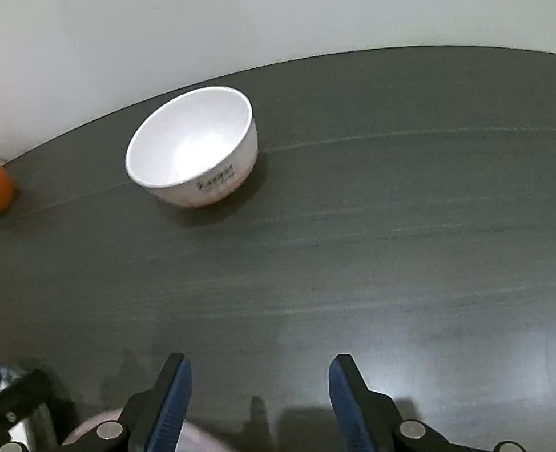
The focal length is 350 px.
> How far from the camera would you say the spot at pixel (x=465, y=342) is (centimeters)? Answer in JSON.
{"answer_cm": 19.4}
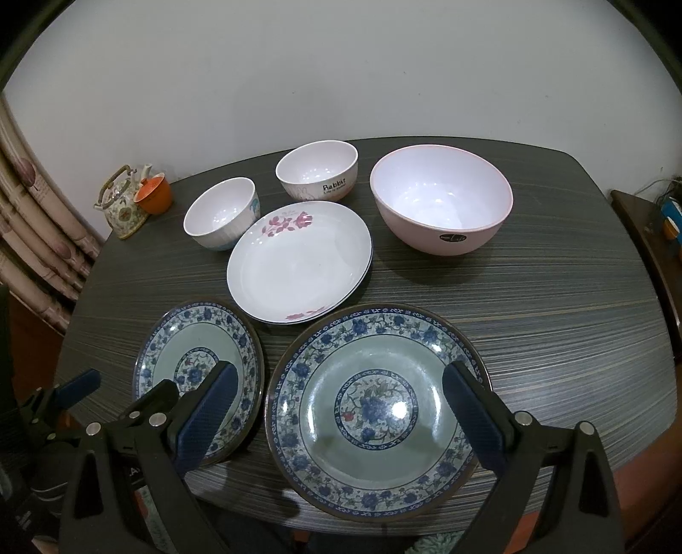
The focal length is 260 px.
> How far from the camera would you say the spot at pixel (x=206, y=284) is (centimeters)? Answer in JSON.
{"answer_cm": 31.8}
